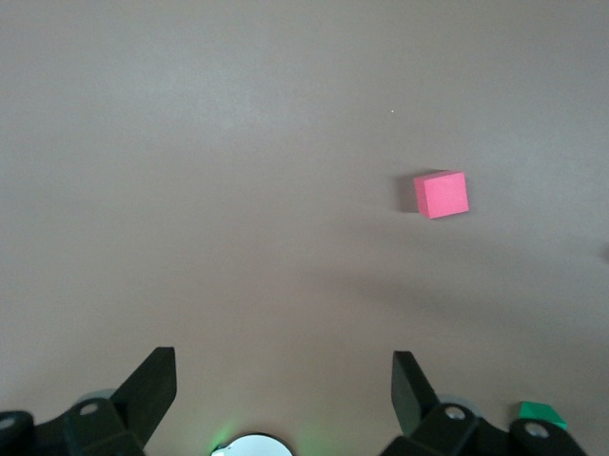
Q1. Pushing the red foam cube located at <441, 190> over toward the green cube located at <534, 410>: right or left, camera view?
A1. right

Q2. If this photo were flipped left-to-right, would the green cube located at <534, 410> be to the right or left of the red foam cube located at <441, 190>?
A2. left

